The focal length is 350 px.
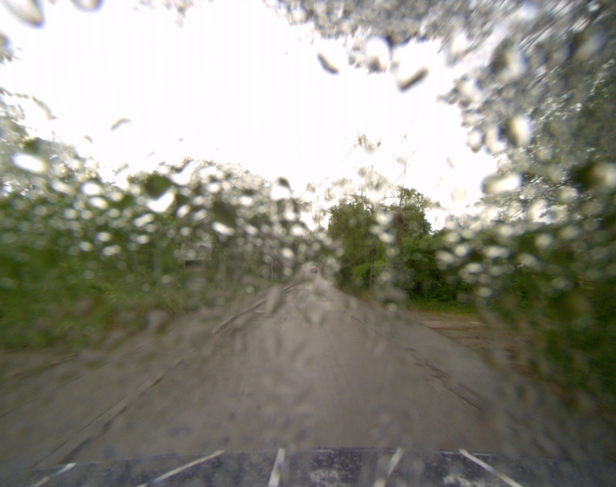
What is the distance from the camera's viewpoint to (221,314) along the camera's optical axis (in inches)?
446

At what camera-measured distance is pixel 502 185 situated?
15442 millimetres

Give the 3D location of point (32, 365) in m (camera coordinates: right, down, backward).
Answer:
(-4.49, 1.98, -5.26)

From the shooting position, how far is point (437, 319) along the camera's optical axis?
11.6m

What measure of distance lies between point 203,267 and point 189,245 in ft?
4.15

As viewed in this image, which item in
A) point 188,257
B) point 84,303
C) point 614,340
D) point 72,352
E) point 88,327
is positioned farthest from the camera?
point 188,257

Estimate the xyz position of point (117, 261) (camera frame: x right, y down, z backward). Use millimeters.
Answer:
(-6788, 643, -12026)

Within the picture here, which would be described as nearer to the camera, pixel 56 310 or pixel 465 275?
pixel 56 310

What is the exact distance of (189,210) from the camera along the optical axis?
20622mm

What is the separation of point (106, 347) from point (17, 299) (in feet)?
6.85

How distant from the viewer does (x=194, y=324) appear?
9.32 m

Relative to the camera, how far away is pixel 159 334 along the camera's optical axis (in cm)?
801

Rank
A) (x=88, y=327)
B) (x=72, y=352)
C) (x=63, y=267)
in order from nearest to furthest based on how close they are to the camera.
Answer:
1. (x=72, y=352)
2. (x=88, y=327)
3. (x=63, y=267)

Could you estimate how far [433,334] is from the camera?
8612mm

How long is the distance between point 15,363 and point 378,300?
12.0 meters

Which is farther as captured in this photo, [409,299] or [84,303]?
[409,299]

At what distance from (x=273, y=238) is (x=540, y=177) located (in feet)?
76.6

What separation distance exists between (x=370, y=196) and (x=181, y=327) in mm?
16458

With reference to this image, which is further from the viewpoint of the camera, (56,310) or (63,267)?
(63,267)

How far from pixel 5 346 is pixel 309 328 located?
6.63 meters

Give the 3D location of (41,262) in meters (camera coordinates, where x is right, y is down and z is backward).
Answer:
(-6.20, 0.43, -7.73)

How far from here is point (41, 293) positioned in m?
6.88

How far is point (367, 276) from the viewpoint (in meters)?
18.9
